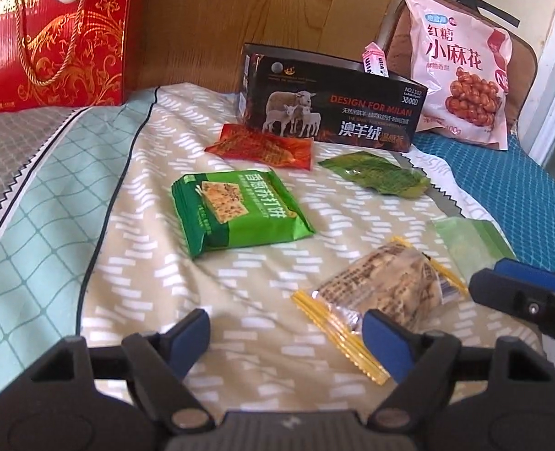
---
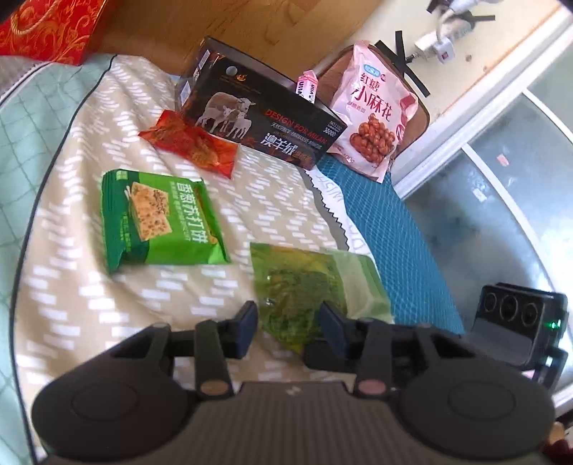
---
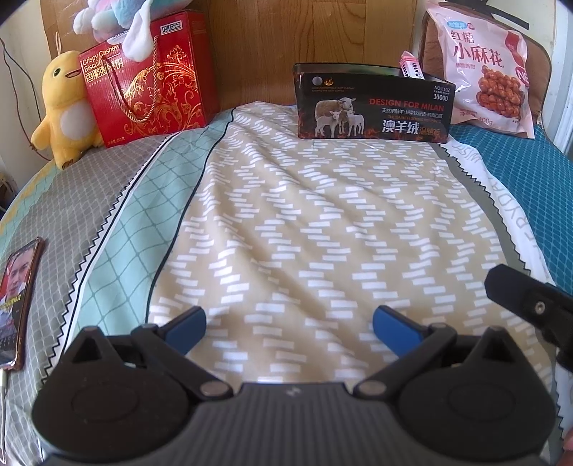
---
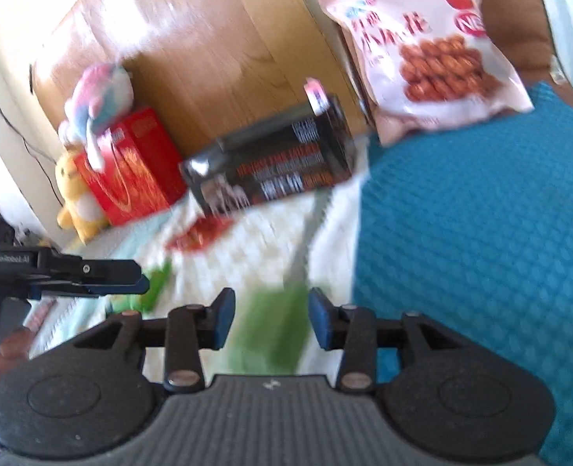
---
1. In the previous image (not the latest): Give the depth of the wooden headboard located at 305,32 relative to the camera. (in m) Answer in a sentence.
The camera depth at the wooden headboard located at 305,32 is 0.342 m.
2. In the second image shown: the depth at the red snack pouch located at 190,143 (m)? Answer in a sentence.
From where the picture was taken, the red snack pouch located at 190,143 is about 0.209 m away.
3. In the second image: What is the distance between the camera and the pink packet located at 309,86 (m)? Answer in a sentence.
The pink packet located at 309,86 lies at roughly 0.355 m from the camera.
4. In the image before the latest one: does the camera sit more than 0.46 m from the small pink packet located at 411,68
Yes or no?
No.
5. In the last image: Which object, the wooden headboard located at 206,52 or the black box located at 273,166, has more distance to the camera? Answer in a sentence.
From the camera's viewpoint, the farther of the wooden headboard located at 206,52 and the black box located at 273,166 is the wooden headboard.
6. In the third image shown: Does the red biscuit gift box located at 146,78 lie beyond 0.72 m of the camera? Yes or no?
No.
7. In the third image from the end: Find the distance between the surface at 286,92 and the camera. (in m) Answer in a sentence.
The estimated depth of the surface at 286,92 from the camera is 0.252 m.
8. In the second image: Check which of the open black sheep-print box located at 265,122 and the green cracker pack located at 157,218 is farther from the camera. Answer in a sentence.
As for the open black sheep-print box located at 265,122 and the green cracker pack located at 157,218, the farther away is the open black sheep-print box.
